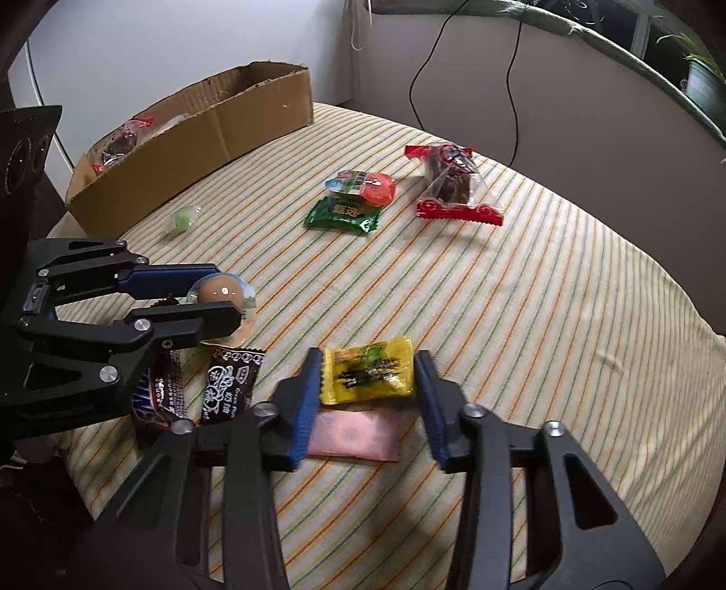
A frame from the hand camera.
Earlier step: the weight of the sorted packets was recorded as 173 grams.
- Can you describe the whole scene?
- A table covered with a striped cloth holds small wrapped packets in various colours, and an open cardboard box stands at the back left. A gripper in the foreground has its jaws on either side of a yellow packet, while another gripper reaches in from the left. Behind the table are a pale wall and hanging dark cables.
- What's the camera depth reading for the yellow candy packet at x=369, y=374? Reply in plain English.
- I'd say 11.4 cm.
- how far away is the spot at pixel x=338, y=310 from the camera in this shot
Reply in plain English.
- Estimated at 14.0 cm.
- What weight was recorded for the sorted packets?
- 173 grams
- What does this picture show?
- Robot grippers are working over a table with a striped cloth and several wrapped snacks or candies on it.
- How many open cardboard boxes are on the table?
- There is one open cardboard box.
